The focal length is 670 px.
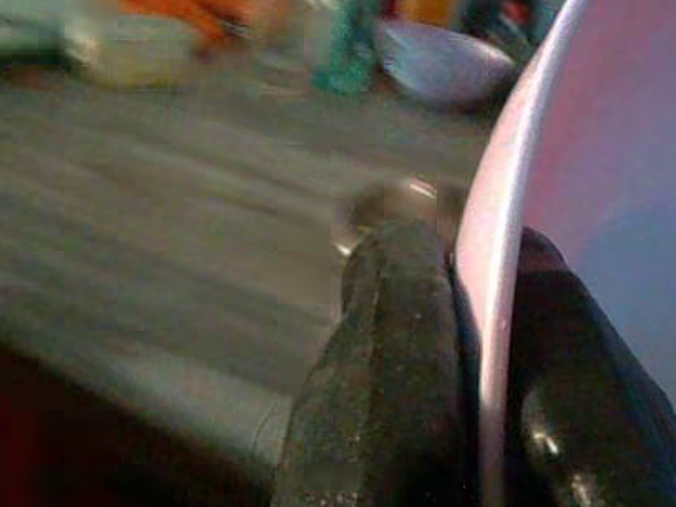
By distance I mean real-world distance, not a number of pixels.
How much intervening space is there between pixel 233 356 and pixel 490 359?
0.221 metres

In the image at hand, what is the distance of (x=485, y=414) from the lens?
62 millimetres

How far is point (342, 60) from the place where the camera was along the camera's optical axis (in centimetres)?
60.5

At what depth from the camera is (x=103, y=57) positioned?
19.44 inches

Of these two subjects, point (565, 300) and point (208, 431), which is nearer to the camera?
point (565, 300)

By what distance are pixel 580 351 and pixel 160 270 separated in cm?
27.6

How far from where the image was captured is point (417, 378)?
0.201 ft

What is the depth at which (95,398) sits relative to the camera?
0.822ft

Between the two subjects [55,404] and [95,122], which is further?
[95,122]

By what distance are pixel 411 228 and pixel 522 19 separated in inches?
29.42

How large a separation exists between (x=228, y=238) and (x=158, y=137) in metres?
0.137

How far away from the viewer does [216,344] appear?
279 mm

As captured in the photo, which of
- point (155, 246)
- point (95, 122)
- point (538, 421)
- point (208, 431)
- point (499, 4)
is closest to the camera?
point (538, 421)

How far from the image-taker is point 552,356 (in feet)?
0.202

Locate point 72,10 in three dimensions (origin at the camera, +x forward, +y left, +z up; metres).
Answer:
(0.513, 0.201, 0.184)

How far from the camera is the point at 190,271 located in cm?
32.3

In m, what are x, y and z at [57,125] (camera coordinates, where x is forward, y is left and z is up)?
(0.433, 0.177, 0.081)

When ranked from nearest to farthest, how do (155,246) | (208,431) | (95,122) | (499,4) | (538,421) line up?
(538,421), (208,431), (155,246), (95,122), (499,4)

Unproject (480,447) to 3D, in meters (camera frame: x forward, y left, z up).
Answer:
(0.062, -0.013, -0.018)

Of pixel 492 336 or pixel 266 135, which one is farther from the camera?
pixel 266 135

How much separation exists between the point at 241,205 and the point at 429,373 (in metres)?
0.344

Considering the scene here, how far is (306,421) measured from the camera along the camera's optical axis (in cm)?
6.2

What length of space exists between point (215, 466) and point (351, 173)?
11.03 inches
